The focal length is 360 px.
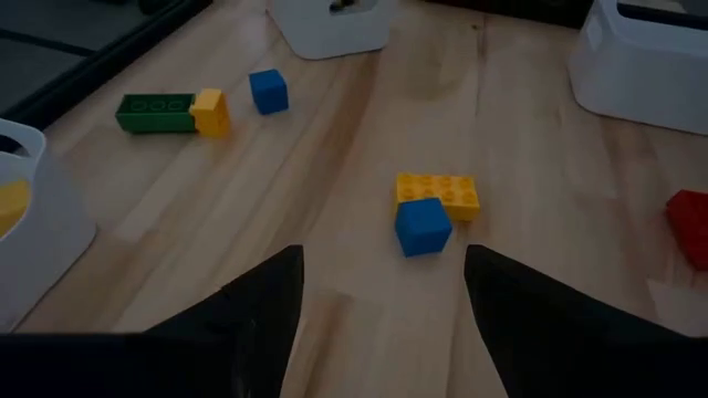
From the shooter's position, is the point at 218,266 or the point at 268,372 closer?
the point at 268,372

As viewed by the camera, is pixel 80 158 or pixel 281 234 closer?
pixel 281 234

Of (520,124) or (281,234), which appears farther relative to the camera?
(520,124)

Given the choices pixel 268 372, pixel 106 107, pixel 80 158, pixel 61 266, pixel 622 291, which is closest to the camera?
pixel 268 372

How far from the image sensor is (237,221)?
27.6 cm

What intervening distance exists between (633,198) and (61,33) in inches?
107.39

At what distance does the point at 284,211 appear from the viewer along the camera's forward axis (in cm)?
28.5

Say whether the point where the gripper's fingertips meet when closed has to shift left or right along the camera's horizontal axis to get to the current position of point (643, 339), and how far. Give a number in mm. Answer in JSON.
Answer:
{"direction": "right", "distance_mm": 33}

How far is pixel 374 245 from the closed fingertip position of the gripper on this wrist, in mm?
161

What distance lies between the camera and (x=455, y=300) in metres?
0.246

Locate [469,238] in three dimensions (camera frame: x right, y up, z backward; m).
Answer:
(0.088, -0.028, -0.279)

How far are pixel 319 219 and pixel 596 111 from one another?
0.336 meters

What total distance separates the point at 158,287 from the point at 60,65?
2.233m

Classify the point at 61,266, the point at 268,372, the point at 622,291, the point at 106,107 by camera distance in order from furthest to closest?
the point at 106,107
the point at 622,291
the point at 61,266
the point at 268,372

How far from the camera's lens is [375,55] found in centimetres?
44.6

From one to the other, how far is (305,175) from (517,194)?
18.5 cm

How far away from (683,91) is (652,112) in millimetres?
30

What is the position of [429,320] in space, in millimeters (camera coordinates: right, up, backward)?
(48, -78, -237)

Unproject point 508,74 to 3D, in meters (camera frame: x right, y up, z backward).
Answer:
(0.186, 0.156, -0.436)

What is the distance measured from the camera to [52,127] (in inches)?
12.96

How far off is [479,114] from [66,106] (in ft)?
1.360

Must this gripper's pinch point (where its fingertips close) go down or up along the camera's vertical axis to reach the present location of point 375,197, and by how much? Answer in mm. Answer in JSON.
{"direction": "up", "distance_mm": 23}

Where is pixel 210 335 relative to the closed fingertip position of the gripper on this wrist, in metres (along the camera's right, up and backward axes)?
(-0.034, -0.002, 0.052)

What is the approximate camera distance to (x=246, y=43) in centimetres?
44.6

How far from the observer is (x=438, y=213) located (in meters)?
0.255

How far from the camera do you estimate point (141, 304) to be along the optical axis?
9.06 inches

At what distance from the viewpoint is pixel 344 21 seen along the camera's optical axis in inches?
15.78
